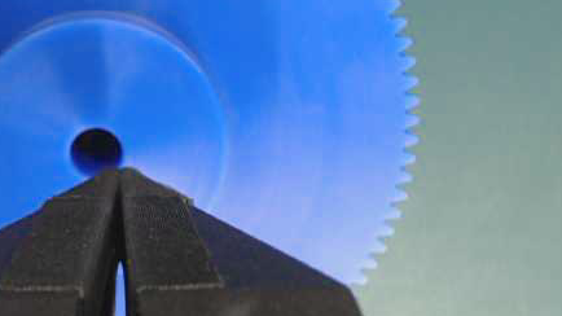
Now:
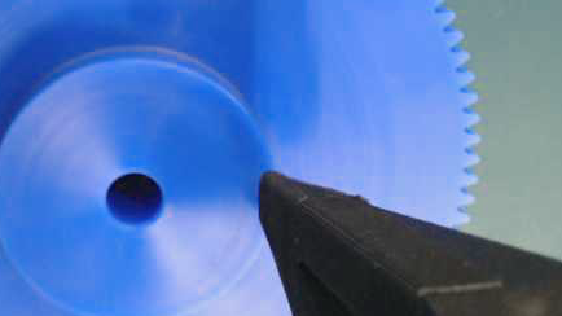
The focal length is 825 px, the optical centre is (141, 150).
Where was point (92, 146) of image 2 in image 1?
[56, 103]
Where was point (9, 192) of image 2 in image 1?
out of view
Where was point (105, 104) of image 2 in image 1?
[69, 62]
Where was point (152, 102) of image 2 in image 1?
[112, 62]
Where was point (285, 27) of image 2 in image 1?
out of view
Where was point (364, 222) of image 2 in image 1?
on the gripper
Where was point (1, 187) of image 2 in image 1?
out of view
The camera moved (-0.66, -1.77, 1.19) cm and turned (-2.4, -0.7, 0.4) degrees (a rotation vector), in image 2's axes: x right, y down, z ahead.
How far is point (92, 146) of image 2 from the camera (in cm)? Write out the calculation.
Match in image 1: (56, 103)
Lens distortion: small
With the camera's turn undone = (56, 103) rotated by (2.4, 0.7, -0.4) degrees = (65, 69)
Disparity in y = 69 - 146 = -77 px
Pixels from centre = 69 - 150 = -81 px
Depth = (focal length * move down - pixels from centre * move ahead) / disparity = (825 * (-1.77) - (-81) * 1.19) / (-77) = (-1460.25 - (-96.39)) / (-77) = -1363.86 / (-77) = 17.7 cm
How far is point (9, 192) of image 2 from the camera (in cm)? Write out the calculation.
Match in image 1: out of view, so can't triangulate
Depth by eye ~ 17.7 cm
